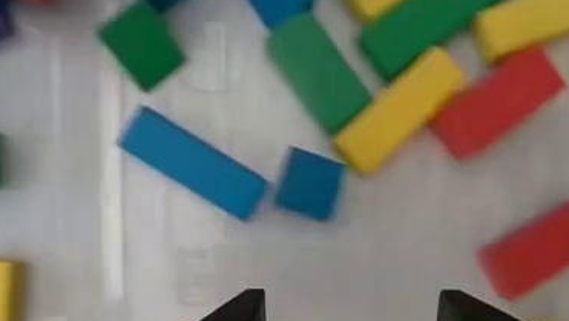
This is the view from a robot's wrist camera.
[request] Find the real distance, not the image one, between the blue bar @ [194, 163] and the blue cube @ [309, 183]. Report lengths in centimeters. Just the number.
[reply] 6.0
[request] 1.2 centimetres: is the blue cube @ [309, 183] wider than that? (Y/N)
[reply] Y
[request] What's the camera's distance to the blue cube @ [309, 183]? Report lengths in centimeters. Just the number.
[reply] 24.3
